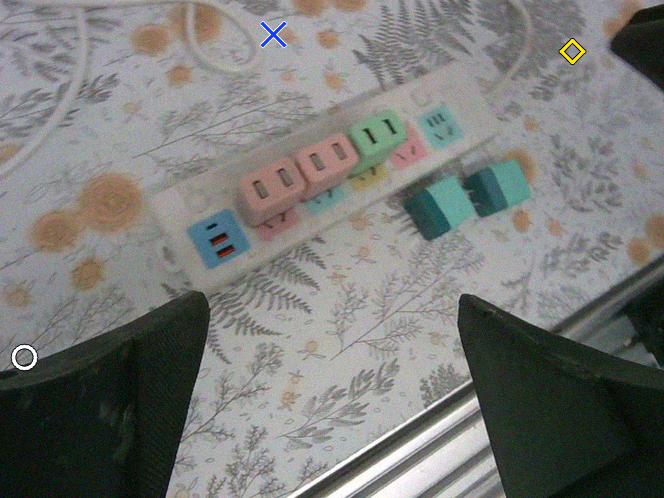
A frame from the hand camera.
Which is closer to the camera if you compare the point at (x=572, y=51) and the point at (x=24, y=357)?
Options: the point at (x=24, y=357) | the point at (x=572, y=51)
the point at (x=24, y=357)
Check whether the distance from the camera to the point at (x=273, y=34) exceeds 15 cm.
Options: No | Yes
Yes
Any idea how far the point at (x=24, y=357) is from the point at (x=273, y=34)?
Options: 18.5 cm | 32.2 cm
32.2 cm
